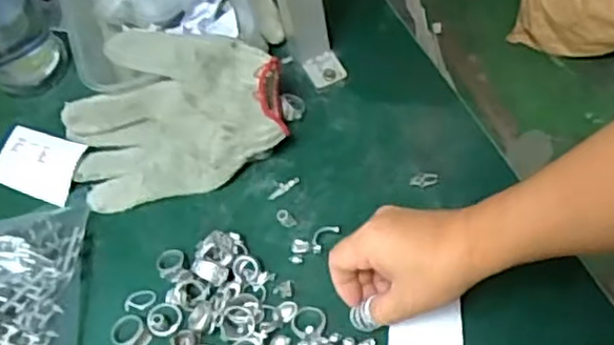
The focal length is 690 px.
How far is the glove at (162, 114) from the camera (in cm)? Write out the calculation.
Edges: (61, 122), (287, 123)
Physical size ≈ 18.1 cm
Size in pixels = √((287 − 61)² + (123 − 122)²) = 226 px
Depth = focal length × physical size ÷ size in pixels = 690 × 18.1 ÷ 226 = 55.3 cm
